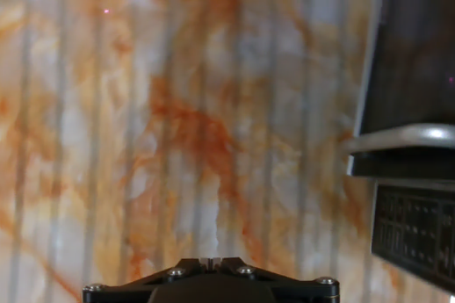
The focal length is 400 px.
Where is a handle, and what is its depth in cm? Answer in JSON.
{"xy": [415, 135], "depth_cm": 25.5}
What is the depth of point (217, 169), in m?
0.46
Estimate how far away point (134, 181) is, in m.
0.46
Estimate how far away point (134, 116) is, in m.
0.46
